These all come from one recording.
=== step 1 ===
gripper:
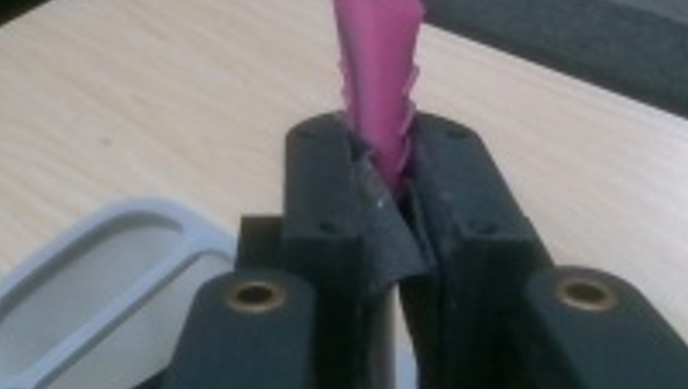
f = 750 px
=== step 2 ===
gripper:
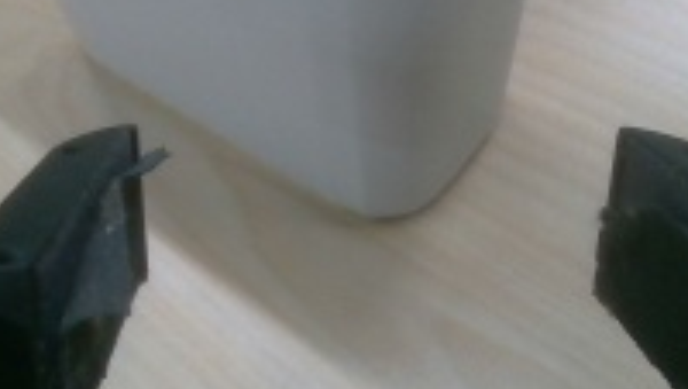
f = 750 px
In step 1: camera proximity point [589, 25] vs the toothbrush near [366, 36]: the toothbrush near [366, 36]
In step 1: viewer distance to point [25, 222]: 15 inches
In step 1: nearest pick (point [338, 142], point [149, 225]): point [338, 142]
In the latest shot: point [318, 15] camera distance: 6 inches
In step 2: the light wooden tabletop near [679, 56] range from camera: 10 inches
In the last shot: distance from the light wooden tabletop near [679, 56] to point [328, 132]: 5 inches
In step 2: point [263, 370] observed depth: 8 inches
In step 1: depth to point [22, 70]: 19 inches
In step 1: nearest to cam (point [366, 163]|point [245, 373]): point [245, 373]
